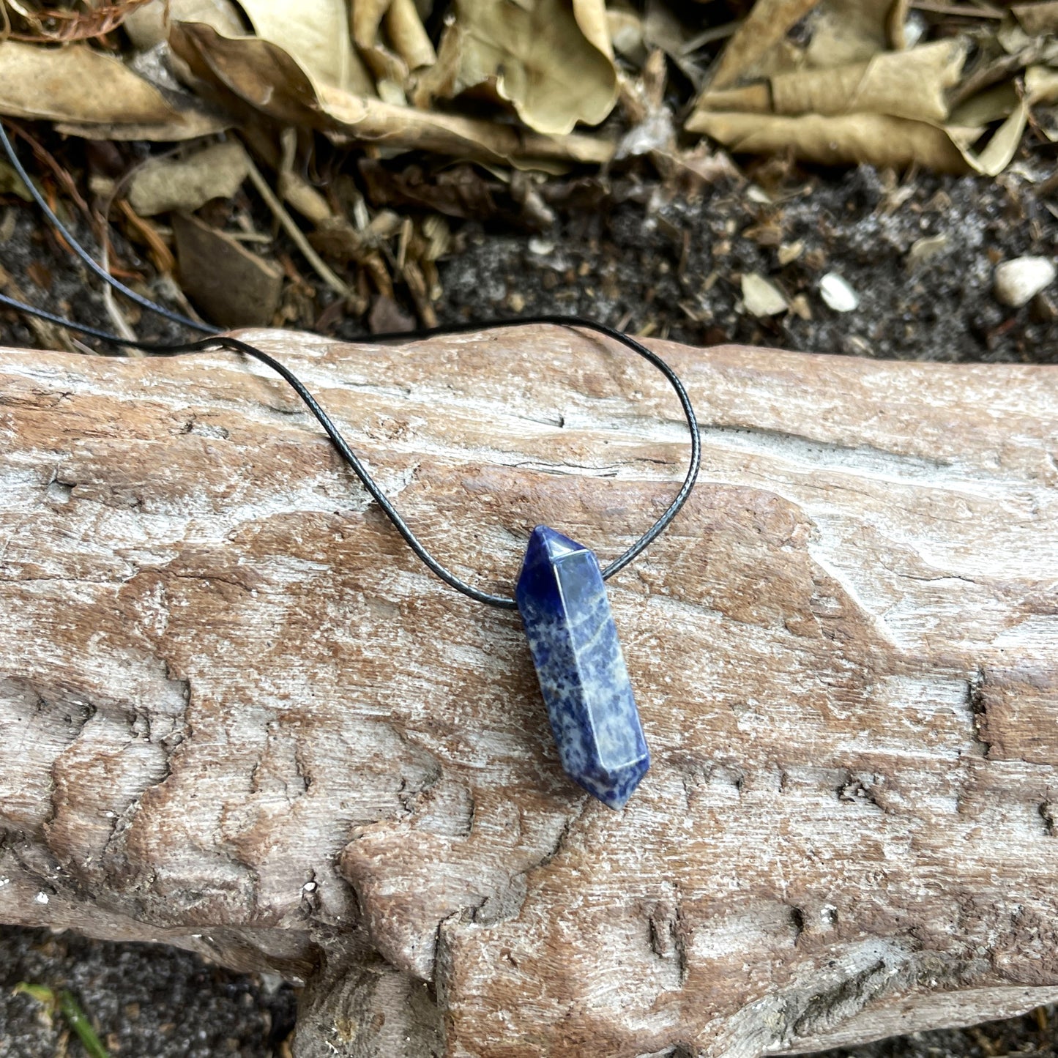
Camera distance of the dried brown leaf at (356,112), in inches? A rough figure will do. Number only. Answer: 9
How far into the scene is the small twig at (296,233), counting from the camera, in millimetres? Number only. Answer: 235
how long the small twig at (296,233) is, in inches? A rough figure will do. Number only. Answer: 1
